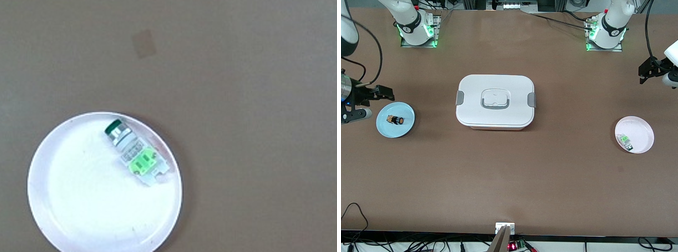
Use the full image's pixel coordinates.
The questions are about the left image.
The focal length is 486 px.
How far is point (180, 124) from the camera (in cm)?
57.5
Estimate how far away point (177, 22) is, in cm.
56.1
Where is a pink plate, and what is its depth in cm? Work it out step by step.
Position in the image: (81, 226)
Endpoints: (27, 189), (181, 189)
Size in the image = 181 − 27 = 154 px
Actual size ≈ 18.5 cm
Depth = focal length × actual size / size in the image = 486 × 18.5 / 154 = 58.4 cm
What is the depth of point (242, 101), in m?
0.568
